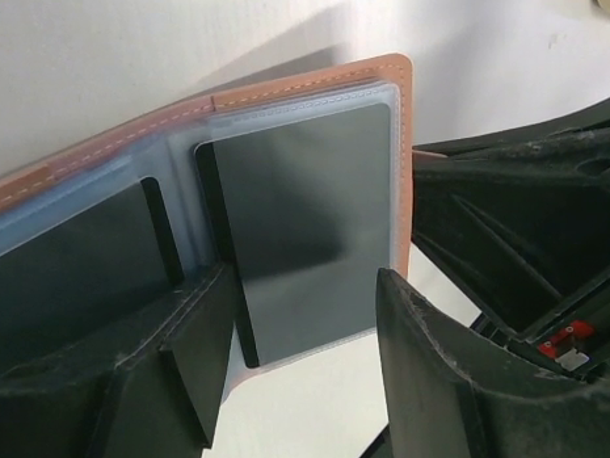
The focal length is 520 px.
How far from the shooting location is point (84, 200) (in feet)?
0.35

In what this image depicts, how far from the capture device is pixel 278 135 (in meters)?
0.13

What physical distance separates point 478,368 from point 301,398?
0.536 feet

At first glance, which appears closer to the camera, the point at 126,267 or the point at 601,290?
the point at 126,267

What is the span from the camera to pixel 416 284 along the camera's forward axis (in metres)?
0.29

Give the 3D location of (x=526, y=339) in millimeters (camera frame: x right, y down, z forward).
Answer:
(77, 38, 177)

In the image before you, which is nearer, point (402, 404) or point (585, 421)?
point (585, 421)

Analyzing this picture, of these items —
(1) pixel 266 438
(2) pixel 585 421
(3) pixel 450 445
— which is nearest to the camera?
(2) pixel 585 421

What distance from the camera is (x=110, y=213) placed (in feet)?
0.37

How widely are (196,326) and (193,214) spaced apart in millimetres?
35

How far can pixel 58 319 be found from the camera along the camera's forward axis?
0.365 feet

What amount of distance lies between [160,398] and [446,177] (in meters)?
0.12

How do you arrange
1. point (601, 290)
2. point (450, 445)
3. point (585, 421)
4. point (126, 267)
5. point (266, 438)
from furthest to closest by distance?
point (266, 438) → point (601, 290) → point (126, 267) → point (450, 445) → point (585, 421)

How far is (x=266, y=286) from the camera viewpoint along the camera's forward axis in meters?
0.15

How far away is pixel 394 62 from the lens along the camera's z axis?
14.1cm

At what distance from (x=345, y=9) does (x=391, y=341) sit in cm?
10.8

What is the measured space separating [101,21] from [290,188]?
0.06 metres

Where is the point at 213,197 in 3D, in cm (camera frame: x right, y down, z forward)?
(-2.3, -0.8, 13.1)

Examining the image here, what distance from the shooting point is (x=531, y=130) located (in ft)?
0.59

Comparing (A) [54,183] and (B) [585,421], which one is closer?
(B) [585,421]

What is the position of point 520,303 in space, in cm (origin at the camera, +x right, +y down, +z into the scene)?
(7.6, 2.7, 18.0)

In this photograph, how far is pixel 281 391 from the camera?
212 mm

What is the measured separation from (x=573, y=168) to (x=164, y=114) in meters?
0.12
